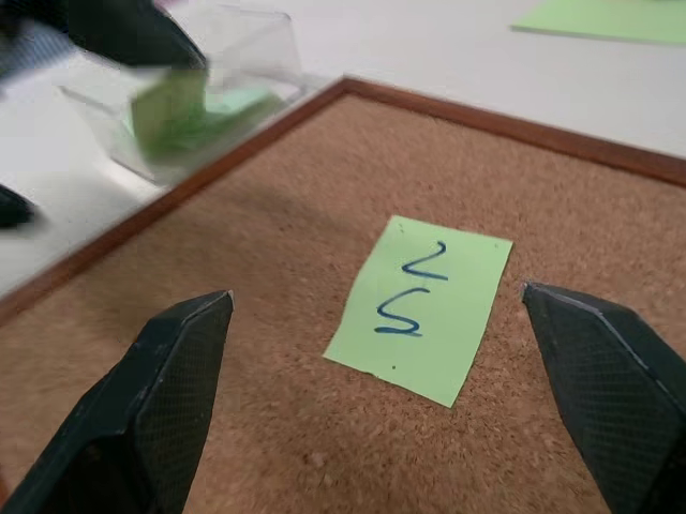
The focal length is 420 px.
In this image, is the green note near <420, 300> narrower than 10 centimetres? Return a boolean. True
